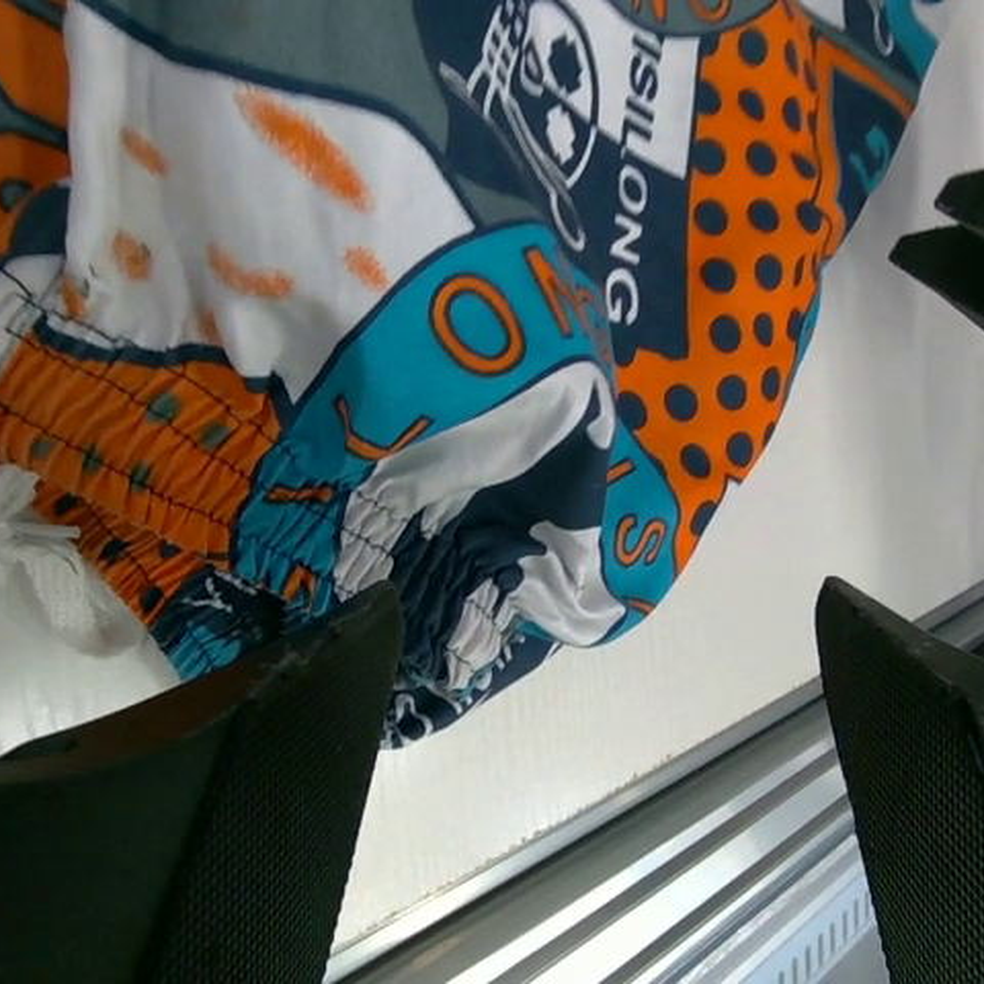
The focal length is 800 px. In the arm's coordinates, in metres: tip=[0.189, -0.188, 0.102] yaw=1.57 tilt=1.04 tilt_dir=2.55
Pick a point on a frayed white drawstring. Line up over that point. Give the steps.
Frayed white drawstring: pixel (11, 544)
Going straight down, the gripper lands at: (484, 564)
Offset right in the picture ≈ -0.081 m
Offset up in the picture ≈ 0.008 m
Picture right, in the arm's axes = (cos(yaw), sin(yaw)) = (cos(1.57), sin(1.57)) = (0.001, 1.000)
Picture up, in the arm's axes = (-sin(yaw), cos(yaw)) = (-1.000, 0.001)
Move = offset right × picture right + offset up × picture up = -0.081 × (0.001, 1.000) + 0.008 × (-1.000, 0.001) = (-0.008, -0.081) m
Goal = tip + move = (0.189, -0.188) + (-0.008, -0.081) = (0.181, -0.269) m
Distance to move = √((-0.008)² + (-0.081)²) = 0.081 m
Lined up already (within 0.02 m)? 0.081 ≥ 0.02, so no
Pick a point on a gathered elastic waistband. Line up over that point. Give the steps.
Gathered elastic waistband: pixel (363, 554)
Going straight down, the gripper lands at: (484, 564)
Offset right in the picture ≈ -0.028 m
Offset up in the picture ≈ 0.005 m
Picture right, in the arm's axes = (cos(yaw), sin(yaw)) = (cos(1.57), sin(1.57)) = (0.001, 1.000)
Picture up, in the arm's axes = (-sin(yaw), cos(yaw)) = (-1.000, 0.001)
Move = offset right × picture right + offset up × picture up = -0.028 × (0.001, 1.000) + 0.005 × (-1.000, 0.001) = (-0.005, -0.028) m
Goal = tip + move = (0.189, -0.188) + (-0.005, -0.028) = (0.184, -0.216) m
Distance to move = √((-0.005)² + (-0.028)²) = 0.028 m
Lined up already (within 0.02 m)? 0.028 ≥ 0.02, so no
